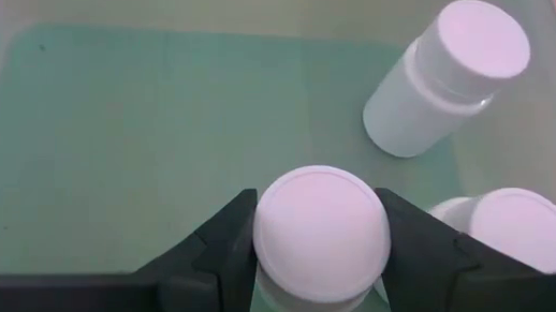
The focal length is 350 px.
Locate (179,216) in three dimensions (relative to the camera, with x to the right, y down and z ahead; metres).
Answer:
(-0.042, 0.026, 0.151)

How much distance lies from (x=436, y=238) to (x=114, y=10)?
0.630 feet

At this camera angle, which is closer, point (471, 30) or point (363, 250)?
point (363, 250)

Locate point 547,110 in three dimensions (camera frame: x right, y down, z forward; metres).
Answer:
(0.160, -0.027, 0.206)

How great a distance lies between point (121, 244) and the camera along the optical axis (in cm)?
14.3

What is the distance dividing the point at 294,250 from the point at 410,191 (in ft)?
0.347

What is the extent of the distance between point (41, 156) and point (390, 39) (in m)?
0.193

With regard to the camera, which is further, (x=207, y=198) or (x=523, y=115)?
(x=523, y=115)

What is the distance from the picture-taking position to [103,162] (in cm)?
15.5

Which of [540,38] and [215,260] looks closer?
[215,260]

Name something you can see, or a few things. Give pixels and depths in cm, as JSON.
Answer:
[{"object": "white pill bottle", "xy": [321, 236], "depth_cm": 8.7}]

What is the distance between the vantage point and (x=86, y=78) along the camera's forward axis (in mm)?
170

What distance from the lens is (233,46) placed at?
0.190 metres

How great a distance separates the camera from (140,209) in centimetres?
15.0

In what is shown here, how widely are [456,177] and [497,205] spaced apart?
87mm

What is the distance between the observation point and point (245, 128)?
17.2 cm

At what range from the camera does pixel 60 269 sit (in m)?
0.136

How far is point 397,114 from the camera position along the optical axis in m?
0.156
